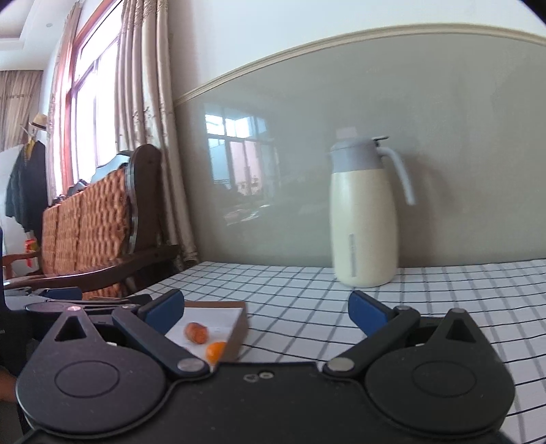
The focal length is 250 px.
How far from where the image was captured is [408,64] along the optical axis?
1.398ft

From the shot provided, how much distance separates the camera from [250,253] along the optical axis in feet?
2.42

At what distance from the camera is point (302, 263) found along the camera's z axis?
65.9cm

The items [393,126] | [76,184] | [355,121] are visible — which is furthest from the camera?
[76,184]

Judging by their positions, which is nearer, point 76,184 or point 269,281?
point 269,281

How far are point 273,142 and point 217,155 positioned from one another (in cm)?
19.1

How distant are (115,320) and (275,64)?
0.71 meters

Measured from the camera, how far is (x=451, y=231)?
459mm

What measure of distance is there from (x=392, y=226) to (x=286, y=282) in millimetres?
248

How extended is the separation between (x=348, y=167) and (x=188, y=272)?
0.50m

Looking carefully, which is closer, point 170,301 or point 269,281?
point 170,301

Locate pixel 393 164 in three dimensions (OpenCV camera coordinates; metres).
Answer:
(0.267, -0.141, 0.483)

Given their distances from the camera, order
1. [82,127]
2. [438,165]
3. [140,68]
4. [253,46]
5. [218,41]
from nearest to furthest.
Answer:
1. [438,165]
2. [253,46]
3. [218,41]
4. [140,68]
5. [82,127]

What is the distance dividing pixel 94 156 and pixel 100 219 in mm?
859

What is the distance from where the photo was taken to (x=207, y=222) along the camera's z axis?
31.52 inches

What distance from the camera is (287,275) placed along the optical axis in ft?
1.92

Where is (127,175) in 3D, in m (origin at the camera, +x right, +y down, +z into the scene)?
(-0.436, -0.174, 0.700)

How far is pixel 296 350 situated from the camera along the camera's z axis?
30.6 cm

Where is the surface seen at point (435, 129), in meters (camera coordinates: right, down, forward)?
(0.368, -0.222, 0.436)

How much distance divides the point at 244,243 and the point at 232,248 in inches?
1.95

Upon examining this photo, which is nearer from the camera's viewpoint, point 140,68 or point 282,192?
point 282,192

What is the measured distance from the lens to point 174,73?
78.5cm

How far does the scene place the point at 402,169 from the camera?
1.288 feet
